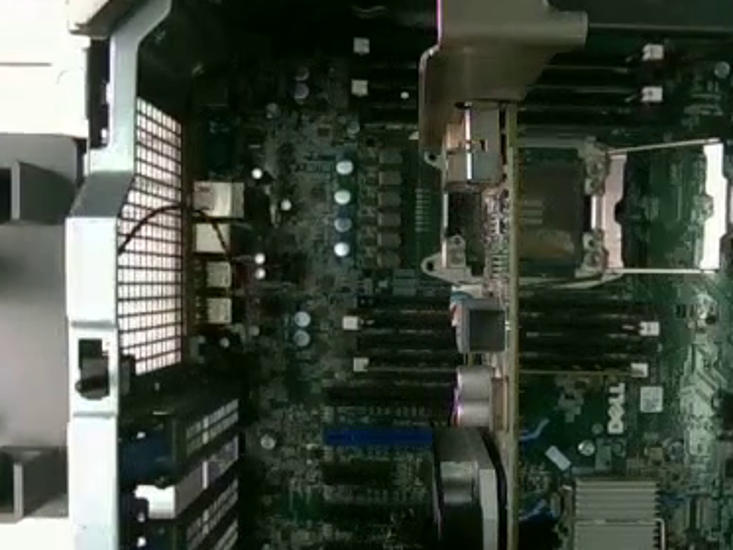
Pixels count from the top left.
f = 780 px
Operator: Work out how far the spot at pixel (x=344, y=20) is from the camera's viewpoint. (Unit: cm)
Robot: 39.2 cm
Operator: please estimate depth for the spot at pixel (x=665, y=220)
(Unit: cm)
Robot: 38.9 cm
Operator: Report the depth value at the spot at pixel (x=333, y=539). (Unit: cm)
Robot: 40.3 cm
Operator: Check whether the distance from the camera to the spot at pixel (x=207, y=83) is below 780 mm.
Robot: yep
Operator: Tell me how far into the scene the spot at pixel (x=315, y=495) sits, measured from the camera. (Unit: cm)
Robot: 40.4 cm
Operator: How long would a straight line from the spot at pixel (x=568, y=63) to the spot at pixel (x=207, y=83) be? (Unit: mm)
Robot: 180 mm
